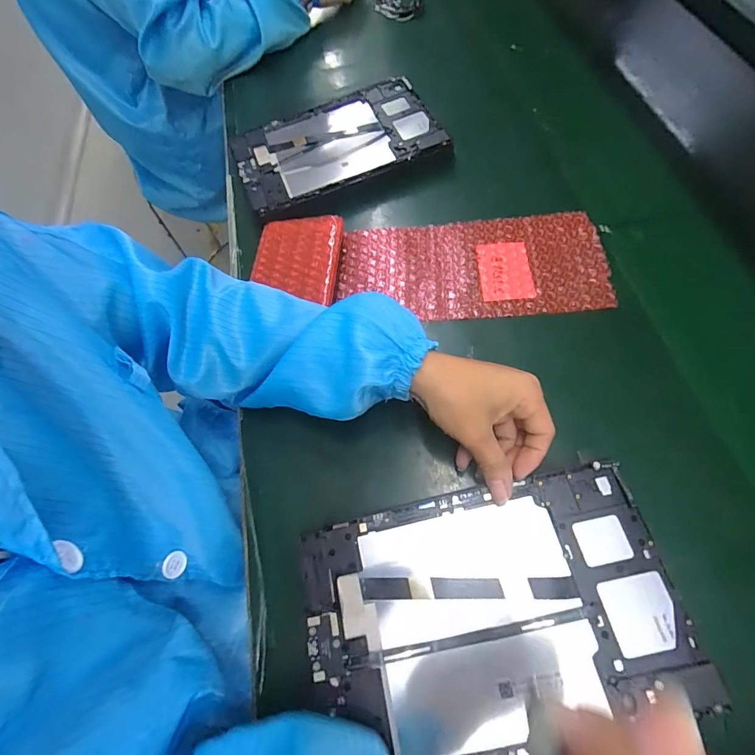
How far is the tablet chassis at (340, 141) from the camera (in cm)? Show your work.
Edge pixels: (242, 186), (429, 111)
Actual size ≈ 24.7 cm
Size in the image = √((429 − 242)² + (186 − 111)²) = 201 px
Focal length ≈ 400 px
Distance from the camera = focal length × actual size / size in the image = 400 × 24.7 / 201 = 49.2 cm
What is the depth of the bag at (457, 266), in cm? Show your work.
Edge pixels: (251, 270), (609, 266)
Actual size ≈ 36.3 cm
Size in the image = √((609 − 251)² + (270 − 266)²) = 358 px
Distance from the camera = focal length × actual size / size in the image = 400 × 36.3 / 358 = 40.6 cm
